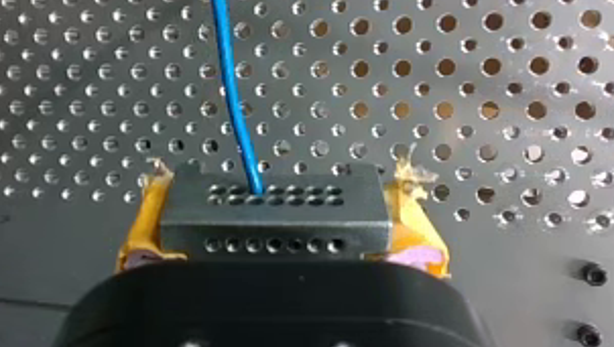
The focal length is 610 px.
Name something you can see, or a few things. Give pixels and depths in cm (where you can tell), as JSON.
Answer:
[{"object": "blue cable", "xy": [226, 43]}, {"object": "black connector", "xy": [271, 207]}, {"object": "perforated table", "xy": [505, 65], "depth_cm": 28.1}]

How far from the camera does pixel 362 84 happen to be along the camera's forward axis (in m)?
0.297

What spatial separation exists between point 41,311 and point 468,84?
0.912 ft

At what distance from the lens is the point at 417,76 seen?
290 millimetres

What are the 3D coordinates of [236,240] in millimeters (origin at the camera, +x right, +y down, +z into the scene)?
(-13, 12, 112)

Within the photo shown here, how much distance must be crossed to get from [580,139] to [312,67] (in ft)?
0.415

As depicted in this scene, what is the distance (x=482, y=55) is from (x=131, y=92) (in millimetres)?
182

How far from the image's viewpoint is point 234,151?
1.042ft

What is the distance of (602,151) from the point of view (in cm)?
27.8

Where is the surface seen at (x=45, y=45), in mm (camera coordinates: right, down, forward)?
(-147, -72, 334)

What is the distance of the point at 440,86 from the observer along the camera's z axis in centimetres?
28.9

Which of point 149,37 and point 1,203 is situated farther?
point 1,203

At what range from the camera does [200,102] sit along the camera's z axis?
0.318 m

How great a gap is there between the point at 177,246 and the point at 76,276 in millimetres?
271

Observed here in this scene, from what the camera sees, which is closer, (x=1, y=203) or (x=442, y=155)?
(x=442, y=155)

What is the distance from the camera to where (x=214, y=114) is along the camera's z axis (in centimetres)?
31.7

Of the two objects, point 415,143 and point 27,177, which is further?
point 27,177

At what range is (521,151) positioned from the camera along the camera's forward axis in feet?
0.937
